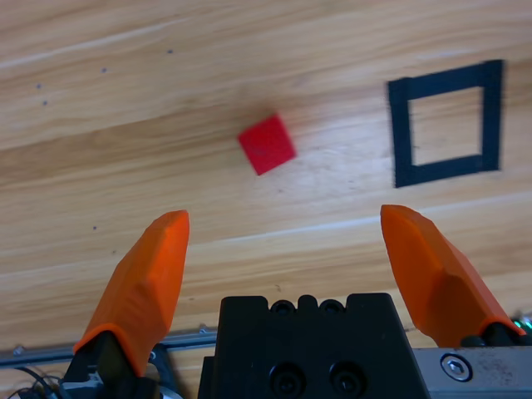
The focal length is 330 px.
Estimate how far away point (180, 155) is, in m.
0.330
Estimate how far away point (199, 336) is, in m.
0.388
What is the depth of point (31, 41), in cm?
30.2
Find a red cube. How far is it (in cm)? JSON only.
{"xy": [267, 145], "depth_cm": 28.0}
